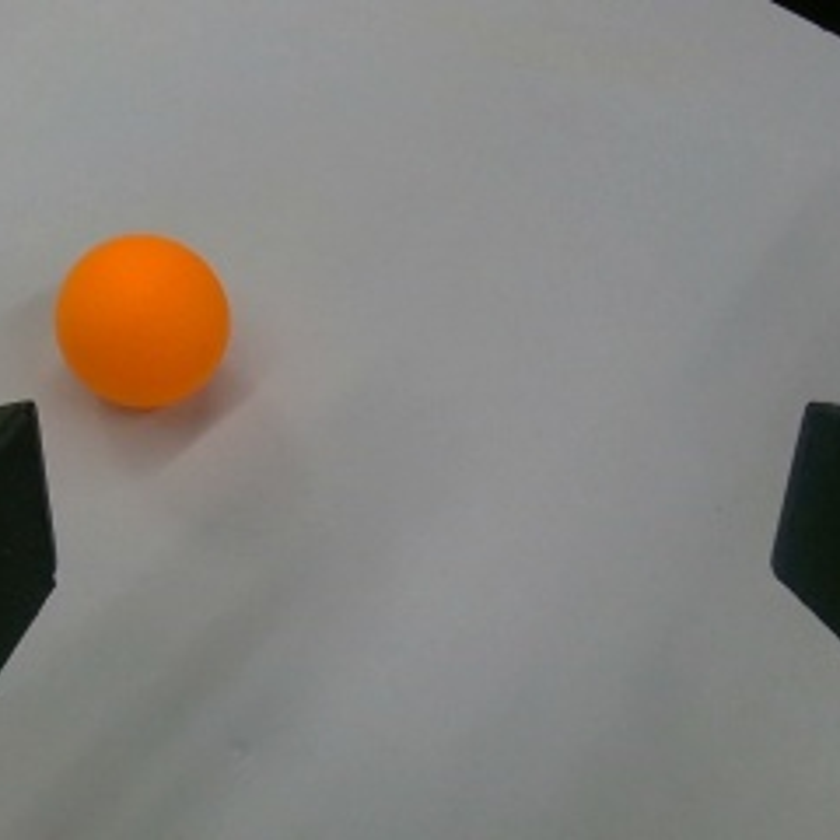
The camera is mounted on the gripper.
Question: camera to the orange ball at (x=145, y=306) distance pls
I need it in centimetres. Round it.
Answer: 17

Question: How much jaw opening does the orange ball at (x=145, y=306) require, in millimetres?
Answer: 38

